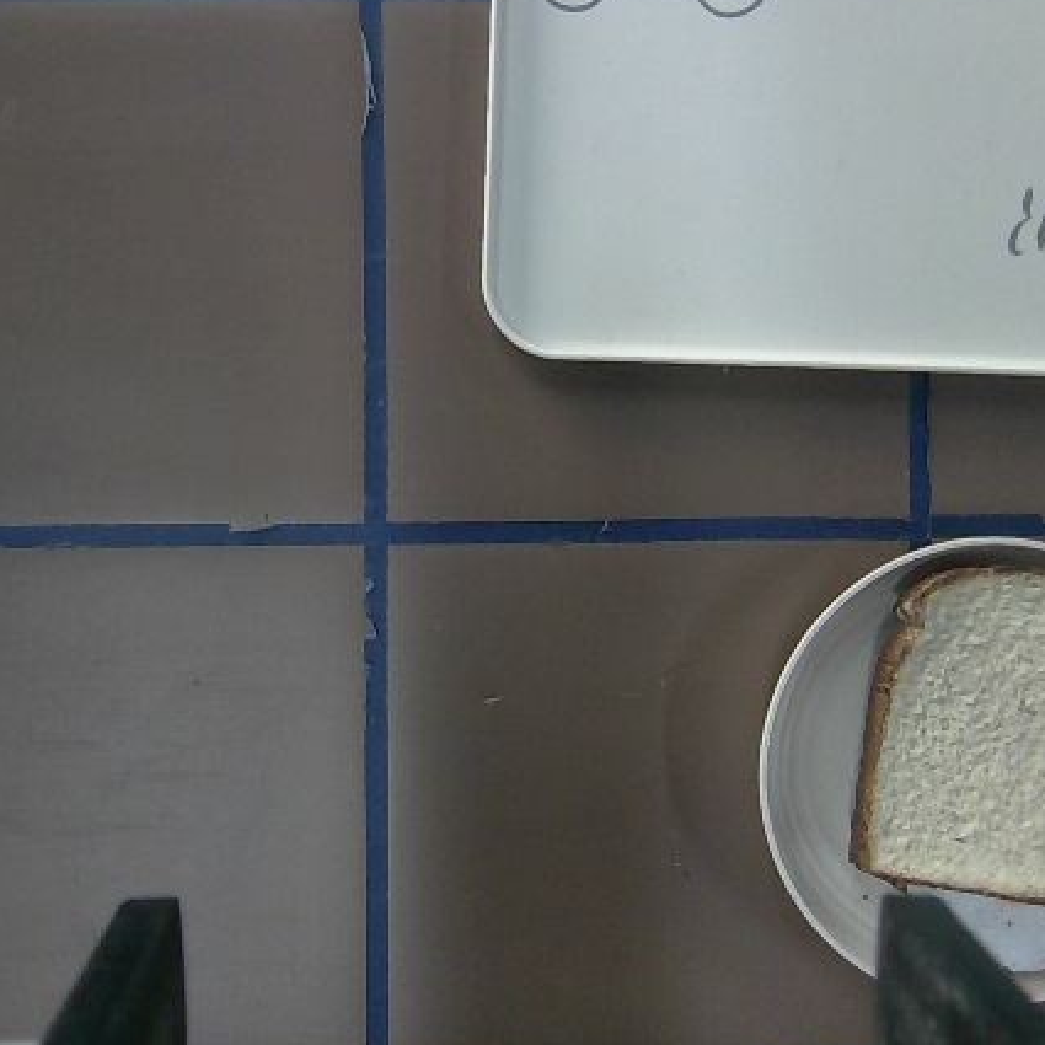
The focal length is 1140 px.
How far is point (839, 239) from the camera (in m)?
0.500
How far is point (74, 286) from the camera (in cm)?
49.6
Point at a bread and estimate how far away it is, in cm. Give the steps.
Position in the image: (997, 778)
Edge pixels: (991, 893), (1020, 572)
Apparent span = √((1020 − 991)² + (893 − 572)²) = 322 px
Physical span ≈ 13.2 cm
Distance from the camera = focal length × physical span ÷ apparent span = 1140 × 13.2 ÷ 322 = 46.7 cm
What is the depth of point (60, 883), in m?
0.499
